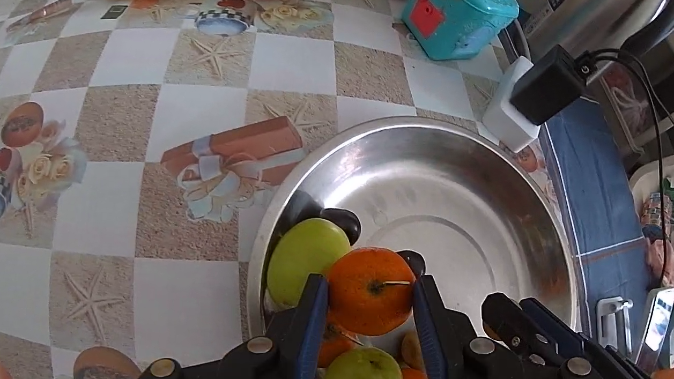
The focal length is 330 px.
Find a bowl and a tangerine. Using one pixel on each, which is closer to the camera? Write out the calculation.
Bowl: pixel (430, 187), depth ≈ 23.5 cm
Tangerine: pixel (371, 282), depth ≈ 11.9 cm
Depths: 11.9 < 23.5
Closer: tangerine
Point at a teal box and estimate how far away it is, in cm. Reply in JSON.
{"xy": [457, 6], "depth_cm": 23.3}
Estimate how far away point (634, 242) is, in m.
0.327
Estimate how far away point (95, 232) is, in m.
0.148
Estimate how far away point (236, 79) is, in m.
0.214
